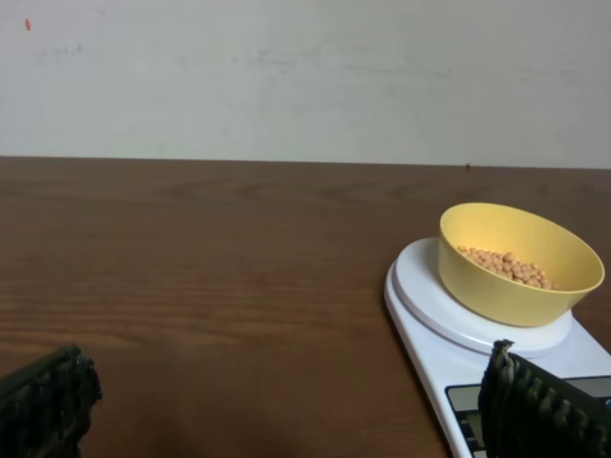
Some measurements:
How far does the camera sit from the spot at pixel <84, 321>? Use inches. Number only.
12.3
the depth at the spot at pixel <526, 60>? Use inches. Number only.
24.0
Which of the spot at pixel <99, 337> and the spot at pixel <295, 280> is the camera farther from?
spot at pixel <295, 280>
